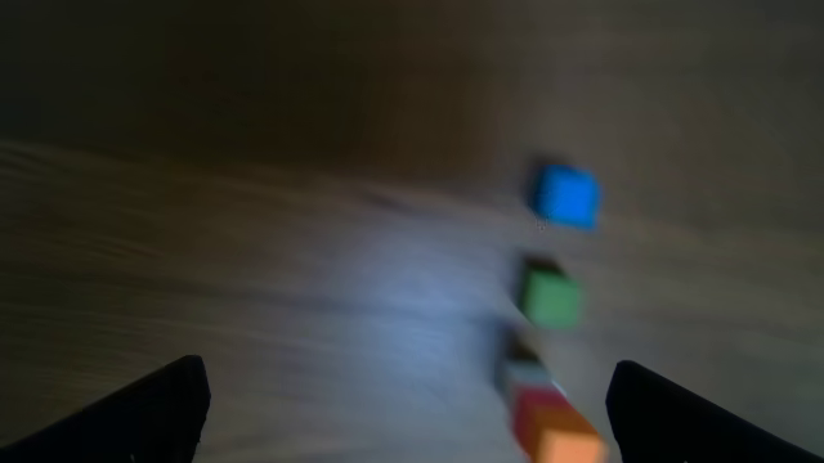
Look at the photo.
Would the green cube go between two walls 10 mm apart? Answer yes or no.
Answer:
No
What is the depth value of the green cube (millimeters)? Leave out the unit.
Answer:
228
